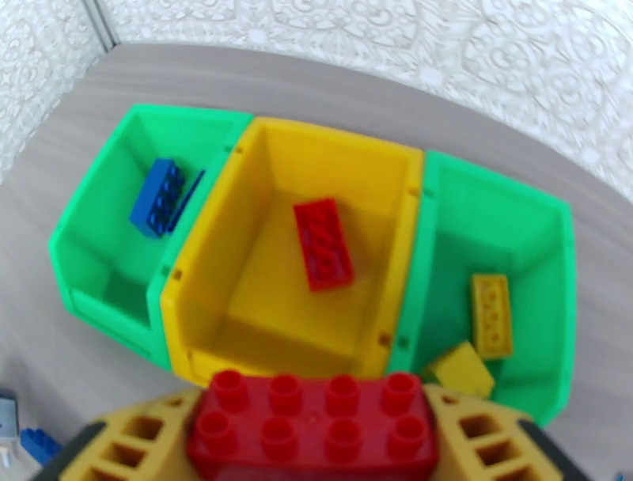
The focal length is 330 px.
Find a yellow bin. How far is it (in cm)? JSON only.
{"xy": [240, 308], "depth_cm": 23.9}
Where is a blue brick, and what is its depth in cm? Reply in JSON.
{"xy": [157, 201], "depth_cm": 25.0}
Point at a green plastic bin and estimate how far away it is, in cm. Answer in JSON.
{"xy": [111, 269], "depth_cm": 25.3}
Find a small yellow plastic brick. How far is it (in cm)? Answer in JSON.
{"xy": [490, 294], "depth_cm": 22.7}
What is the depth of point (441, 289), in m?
0.240
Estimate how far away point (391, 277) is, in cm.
16.9
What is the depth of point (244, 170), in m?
0.209
